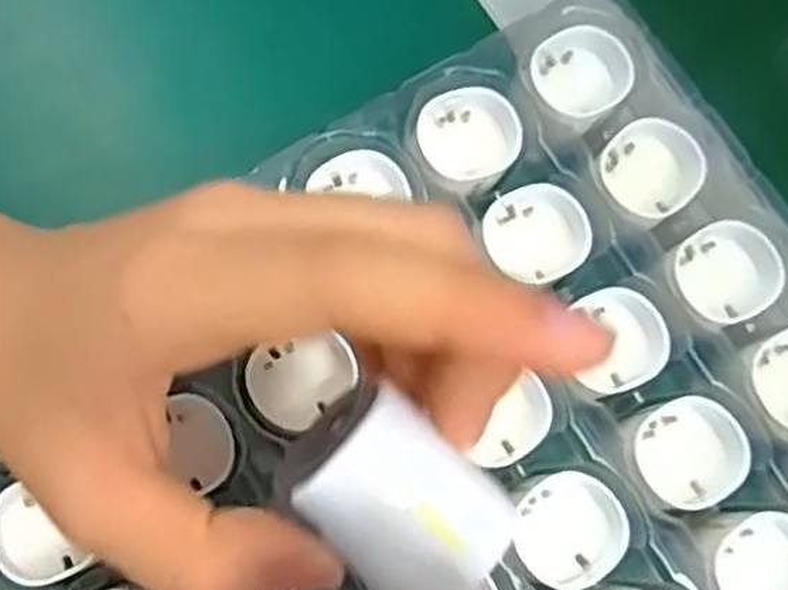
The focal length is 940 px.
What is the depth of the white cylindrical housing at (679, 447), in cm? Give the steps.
Opposite edges: (655, 408), (715, 508)
True span: about 3.3 cm
Apparent span = sqrt((715 - 655)^2 + (508 - 408)^2) = 117 px
Depth = focal length * true span / apparent span = 940 * 3.3 / 117 = 26.5 cm
